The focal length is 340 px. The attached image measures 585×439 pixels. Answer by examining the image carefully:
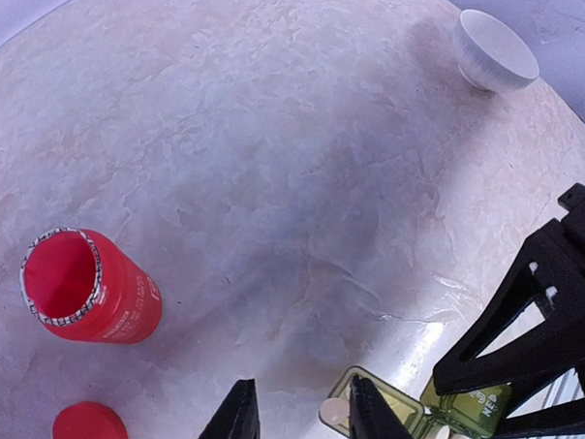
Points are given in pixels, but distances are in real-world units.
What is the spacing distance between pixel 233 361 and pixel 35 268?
5.48 inches

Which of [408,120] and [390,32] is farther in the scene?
[390,32]

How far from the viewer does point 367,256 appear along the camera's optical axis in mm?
256

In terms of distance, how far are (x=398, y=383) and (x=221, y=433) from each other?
198mm

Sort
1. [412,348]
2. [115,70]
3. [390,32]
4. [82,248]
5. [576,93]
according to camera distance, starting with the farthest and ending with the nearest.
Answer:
[576,93] > [390,32] > [115,70] > [412,348] > [82,248]

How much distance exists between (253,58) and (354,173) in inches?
6.08

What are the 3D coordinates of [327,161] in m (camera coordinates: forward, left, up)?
(0.281, -0.029, 0.048)

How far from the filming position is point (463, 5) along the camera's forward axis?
49.1 centimetres

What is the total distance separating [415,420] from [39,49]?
0.464 m

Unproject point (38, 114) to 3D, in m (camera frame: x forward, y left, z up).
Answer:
(0.251, 0.240, 0.099)

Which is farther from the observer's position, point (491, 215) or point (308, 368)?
point (491, 215)

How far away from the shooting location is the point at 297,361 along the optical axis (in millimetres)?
219

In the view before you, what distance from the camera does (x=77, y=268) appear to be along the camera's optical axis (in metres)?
0.143

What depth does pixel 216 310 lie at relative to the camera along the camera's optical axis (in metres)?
0.223

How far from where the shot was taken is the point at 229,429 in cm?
6.6

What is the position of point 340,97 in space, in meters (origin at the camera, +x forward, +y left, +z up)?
(0.311, -0.045, 0.116)

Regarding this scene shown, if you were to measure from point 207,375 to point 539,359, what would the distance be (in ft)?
0.627

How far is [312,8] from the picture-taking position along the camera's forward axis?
36.2cm

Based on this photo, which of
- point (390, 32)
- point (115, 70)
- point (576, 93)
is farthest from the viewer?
point (576, 93)

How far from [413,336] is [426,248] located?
7.4 cm

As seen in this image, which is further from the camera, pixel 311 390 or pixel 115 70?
pixel 115 70

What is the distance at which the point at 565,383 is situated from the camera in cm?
24.1

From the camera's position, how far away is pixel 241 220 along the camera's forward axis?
0.250 meters
